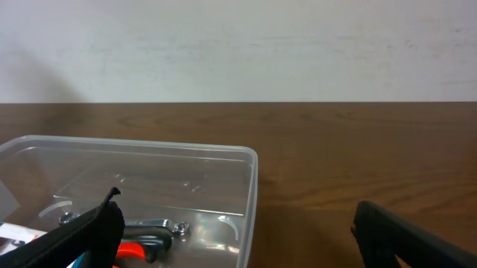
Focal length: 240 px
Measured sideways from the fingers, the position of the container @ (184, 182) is 66 mm left.
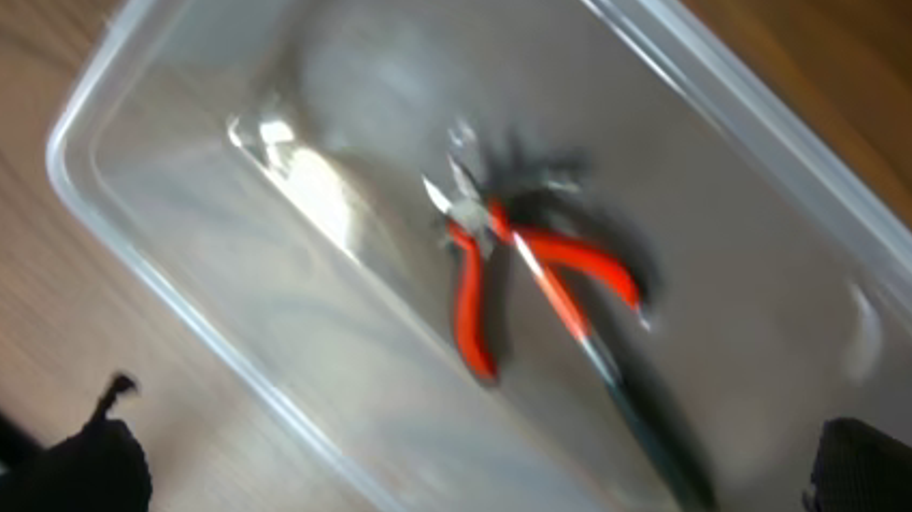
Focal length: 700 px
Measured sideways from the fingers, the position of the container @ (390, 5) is 38 mm left.
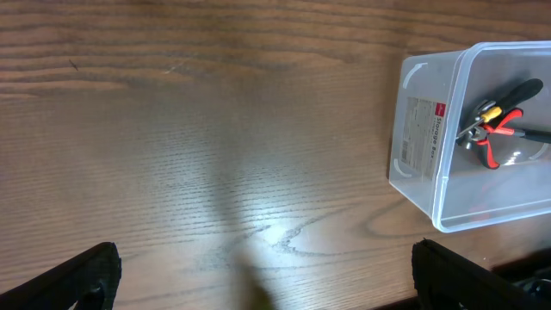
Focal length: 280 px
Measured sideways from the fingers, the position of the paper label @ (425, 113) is 153 mm right.
